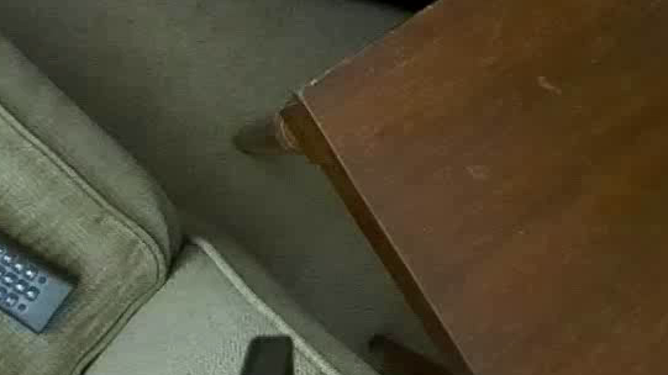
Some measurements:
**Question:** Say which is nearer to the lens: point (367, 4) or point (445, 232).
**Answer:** point (445, 232)

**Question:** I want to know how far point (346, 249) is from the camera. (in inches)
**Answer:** approx. 48.6 in

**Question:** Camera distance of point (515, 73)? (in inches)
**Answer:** approx. 25.7 in

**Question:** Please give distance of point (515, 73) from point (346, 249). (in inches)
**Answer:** approx. 24.3 in

